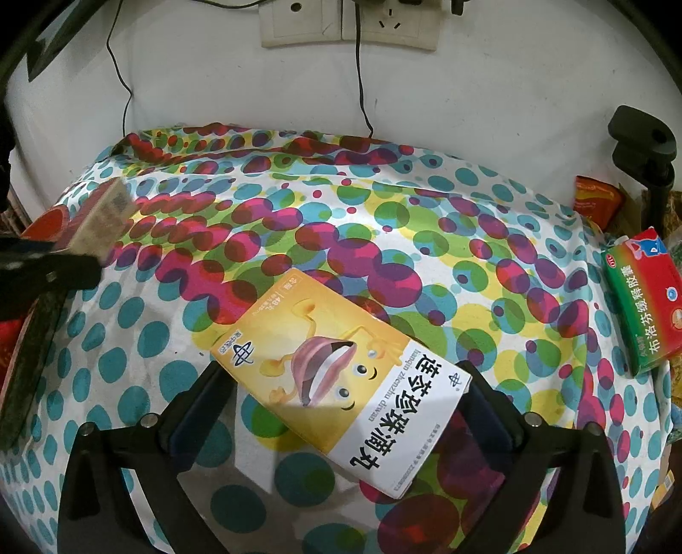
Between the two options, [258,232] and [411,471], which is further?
[258,232]

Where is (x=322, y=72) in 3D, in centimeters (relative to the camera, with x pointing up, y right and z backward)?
(21.5, -1.7, -19.3)

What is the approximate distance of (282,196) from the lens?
190mm

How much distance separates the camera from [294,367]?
0.086m

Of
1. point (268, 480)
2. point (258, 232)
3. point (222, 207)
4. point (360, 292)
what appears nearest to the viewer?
point (268, 480)

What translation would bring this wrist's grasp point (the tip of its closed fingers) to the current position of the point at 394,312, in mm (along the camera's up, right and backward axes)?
(25, 27, -4)

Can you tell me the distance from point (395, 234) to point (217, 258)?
117 millimetres

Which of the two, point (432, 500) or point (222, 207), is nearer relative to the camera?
point (432, 500)

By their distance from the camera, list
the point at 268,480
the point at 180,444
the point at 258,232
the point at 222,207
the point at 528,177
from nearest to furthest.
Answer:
the point at 180,444 → the point at 268,480 → the point at 258,232 → the point at 222,207 → the point at 528,177

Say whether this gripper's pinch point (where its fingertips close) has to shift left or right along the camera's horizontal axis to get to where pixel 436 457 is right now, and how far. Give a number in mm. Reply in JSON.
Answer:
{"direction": "right", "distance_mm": 40}

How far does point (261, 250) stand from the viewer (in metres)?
0.158

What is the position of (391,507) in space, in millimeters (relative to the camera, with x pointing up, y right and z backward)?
(-88, 21, -78)

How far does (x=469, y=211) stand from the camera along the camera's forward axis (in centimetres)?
18.2

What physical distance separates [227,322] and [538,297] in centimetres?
19.0

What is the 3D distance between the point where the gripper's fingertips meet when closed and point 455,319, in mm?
64

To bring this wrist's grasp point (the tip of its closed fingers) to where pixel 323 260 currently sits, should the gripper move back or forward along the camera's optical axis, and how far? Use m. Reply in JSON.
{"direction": "forward", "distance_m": 0.025}

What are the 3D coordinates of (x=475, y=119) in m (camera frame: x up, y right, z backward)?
(0.164, 0.131, -0.189)

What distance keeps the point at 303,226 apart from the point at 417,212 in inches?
3.17

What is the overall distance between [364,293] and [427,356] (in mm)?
60

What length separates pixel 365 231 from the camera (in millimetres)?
168

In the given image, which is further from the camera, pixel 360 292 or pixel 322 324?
pixel 360 292

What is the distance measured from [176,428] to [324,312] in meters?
0.067

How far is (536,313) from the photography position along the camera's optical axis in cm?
13.0

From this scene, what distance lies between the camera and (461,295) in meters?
0.139

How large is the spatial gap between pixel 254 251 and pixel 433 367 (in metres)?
0.124

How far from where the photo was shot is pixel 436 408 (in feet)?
0.249

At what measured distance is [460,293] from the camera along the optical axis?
0.140 metres
